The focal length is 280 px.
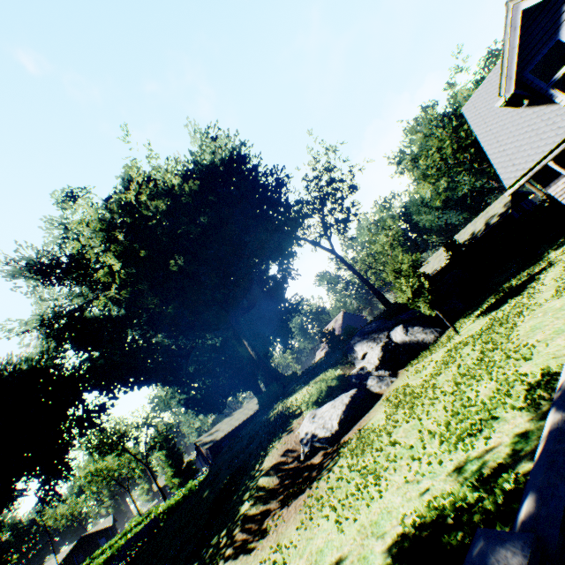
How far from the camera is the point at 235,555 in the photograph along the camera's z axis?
8250 mm

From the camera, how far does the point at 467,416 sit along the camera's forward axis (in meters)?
6.20

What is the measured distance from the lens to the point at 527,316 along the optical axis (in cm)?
941

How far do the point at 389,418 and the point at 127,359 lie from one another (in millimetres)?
23480

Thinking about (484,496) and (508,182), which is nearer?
(484,496)

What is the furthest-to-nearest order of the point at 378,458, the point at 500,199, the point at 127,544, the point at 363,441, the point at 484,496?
the point at 500,199 → the point at 127,544 → the point at 363,441 → the point at 378,458 → the point at 484,496

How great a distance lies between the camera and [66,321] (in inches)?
1021

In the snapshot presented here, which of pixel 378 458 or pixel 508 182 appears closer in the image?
pixel 378 458

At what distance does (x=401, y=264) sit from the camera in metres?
15.6

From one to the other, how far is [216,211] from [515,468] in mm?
27515

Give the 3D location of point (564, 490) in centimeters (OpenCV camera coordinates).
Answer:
(228, 168, 228)

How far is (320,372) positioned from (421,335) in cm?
690

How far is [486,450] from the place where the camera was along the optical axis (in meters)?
4.86

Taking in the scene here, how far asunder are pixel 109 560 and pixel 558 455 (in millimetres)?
51634

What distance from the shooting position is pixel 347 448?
33.2ft

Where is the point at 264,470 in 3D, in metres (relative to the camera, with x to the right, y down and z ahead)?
(-0.80, 8.28, 12.47)

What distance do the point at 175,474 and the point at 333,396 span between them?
63.4 m

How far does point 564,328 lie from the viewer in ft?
22.0

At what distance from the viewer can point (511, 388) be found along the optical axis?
591 centimetres

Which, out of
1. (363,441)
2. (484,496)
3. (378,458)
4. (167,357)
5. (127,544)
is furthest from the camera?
(167,357)

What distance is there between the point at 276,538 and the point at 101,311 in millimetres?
28082

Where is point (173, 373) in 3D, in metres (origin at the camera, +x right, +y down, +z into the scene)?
(-11.17, 9.36, 28.94)

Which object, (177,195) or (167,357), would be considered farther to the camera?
(167,357)
